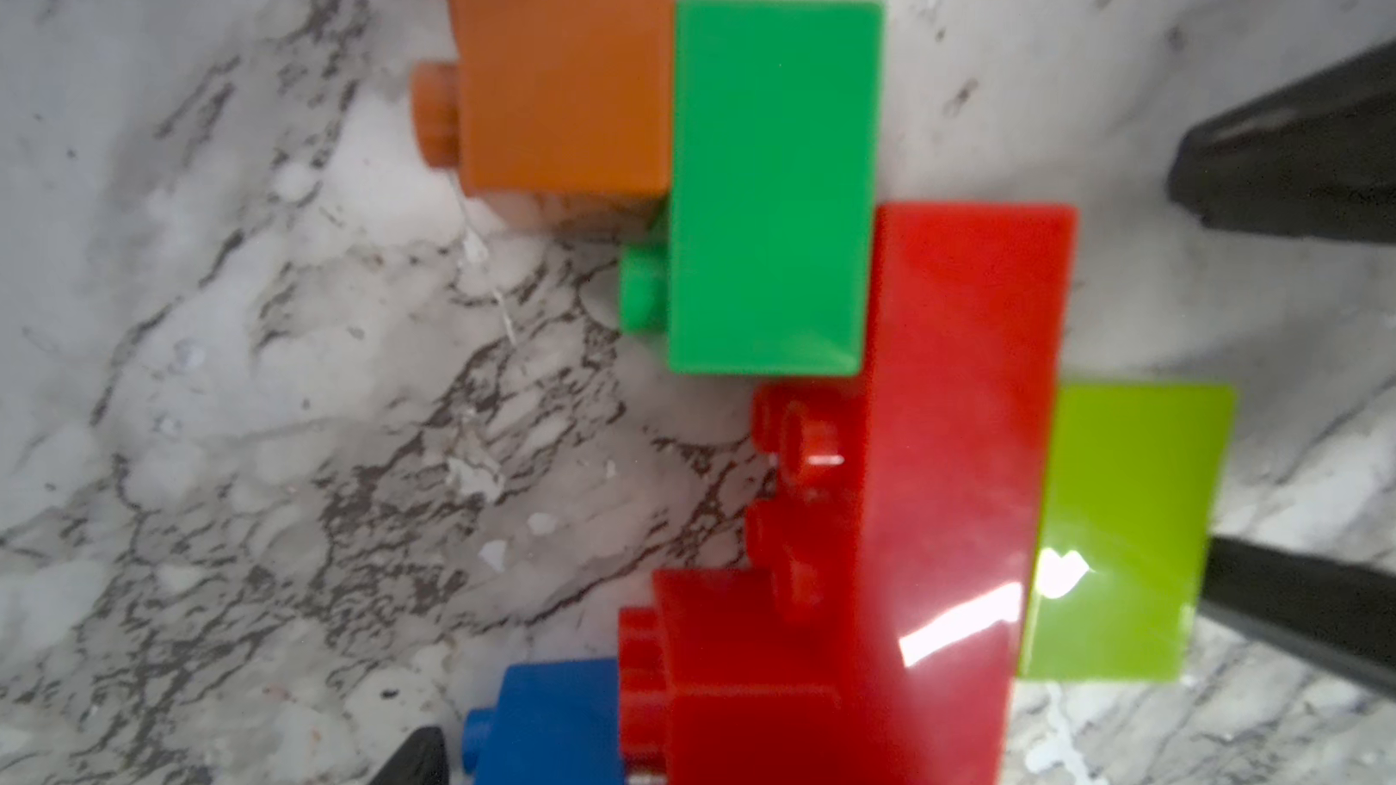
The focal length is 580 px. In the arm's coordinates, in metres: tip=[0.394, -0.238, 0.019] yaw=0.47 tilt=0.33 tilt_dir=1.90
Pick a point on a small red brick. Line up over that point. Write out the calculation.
Small red brick: pixel (738, 756)
Going straight down, the gripper lands at: (624, 752)
Offset right in the image ~ 0.011 m
Offset up in the image ~ 0.021 m
Image right, in the arm's axes = (cos(yaw), sin(yaw)) = (cos(0.47), sin(0.47)) = (0.892, 0.453)
Image up, in the arm's axes = (-sin(yaw), cos(yaw)) = (-0.453, 0.892)
Move = offset right * image right + offset up * image up = 0.011 * (0.892, 0.453) + 0.021 * (-0.453, 0.892) = (0.000, 0.024) m
Target = tip + move = (0.394, -0.238) + (0.000, 0.024) = (0.394, -0.214) m
Length of the move = sqrt(0.000**2 + 0.024**2) = 0.024 m
Lined up already (within 0.02 m)? 0.024 >= 0.02, so no
